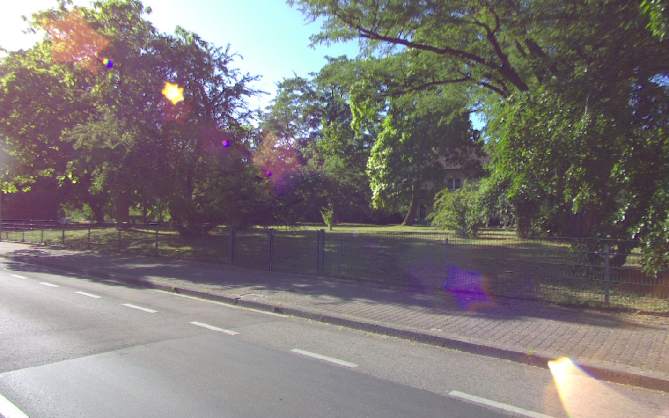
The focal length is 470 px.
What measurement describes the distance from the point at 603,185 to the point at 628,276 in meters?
1.88

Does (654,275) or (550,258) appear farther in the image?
(550,258)

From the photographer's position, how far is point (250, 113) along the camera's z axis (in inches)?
659

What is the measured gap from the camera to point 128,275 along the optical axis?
11310mm

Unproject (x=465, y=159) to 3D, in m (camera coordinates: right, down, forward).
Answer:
(8.26, -3.05, 29.98)

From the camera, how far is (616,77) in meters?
8.35

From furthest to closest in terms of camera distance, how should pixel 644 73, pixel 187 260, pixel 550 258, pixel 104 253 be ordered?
pixel 104 253, pixel 187 260, pixel 550 258, pixel 644 73

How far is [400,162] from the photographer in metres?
30.7

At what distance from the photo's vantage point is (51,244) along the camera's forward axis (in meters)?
21.0

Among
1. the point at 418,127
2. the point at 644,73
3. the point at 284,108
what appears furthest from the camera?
the point at 284,108

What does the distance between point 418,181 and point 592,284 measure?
70.7 ft

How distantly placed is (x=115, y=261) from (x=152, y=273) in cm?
367

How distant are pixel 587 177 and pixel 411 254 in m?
4.79

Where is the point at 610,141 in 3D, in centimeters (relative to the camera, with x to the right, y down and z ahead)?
(435, -104, 760)

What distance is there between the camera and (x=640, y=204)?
8.33 m

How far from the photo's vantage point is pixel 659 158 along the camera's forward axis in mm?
8274

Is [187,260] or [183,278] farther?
[187,260]

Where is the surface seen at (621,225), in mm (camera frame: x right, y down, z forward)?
(4896, 273, 8275)

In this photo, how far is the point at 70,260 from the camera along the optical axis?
15.2m

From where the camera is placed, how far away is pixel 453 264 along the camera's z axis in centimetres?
1035

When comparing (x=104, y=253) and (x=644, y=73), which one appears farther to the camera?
(x=104, y=253)

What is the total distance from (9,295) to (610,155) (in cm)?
1106

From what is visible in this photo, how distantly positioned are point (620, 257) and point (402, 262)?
4308 mm
